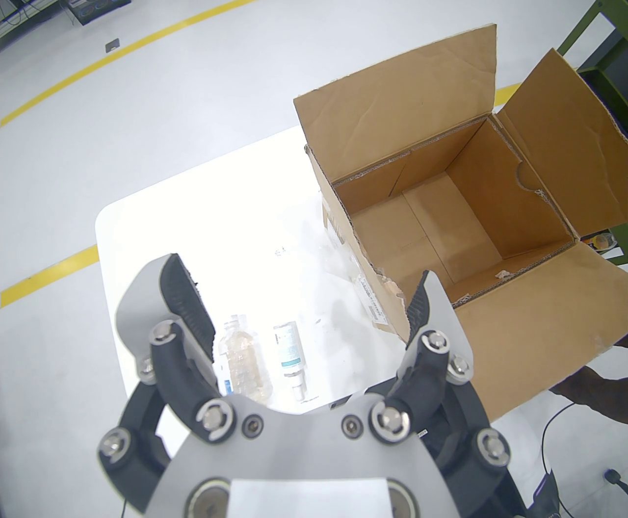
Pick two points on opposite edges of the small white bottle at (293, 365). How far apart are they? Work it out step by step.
Real size ≈ 14.4 cm
Endpoints: (284, 323), (301, 401)
Apparent size = √((301 − 284)² + (401 − 323)²) = 80 px
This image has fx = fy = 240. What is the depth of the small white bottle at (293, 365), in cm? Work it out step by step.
Distance from the camera = focal length × real size / apparent size = 240 × 14.4 / 80 = 43.2 cm
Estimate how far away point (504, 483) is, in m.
0.59
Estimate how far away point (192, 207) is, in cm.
54.5
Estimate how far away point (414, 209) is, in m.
0.49
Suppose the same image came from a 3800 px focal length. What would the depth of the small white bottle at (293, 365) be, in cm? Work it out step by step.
Distance from the camera = focal length × real size / apparent size = 3800 × 14.4 / 80 = 684.0 cm
